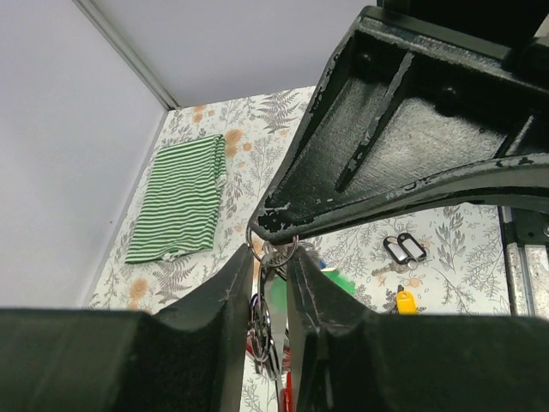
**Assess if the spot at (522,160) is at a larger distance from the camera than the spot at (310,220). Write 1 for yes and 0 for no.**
0

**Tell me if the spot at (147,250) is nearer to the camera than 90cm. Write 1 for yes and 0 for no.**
1

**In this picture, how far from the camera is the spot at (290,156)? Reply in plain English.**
Estimated at 12.1cm.

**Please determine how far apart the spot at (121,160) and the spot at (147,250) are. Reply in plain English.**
Looks like 26.0cm.

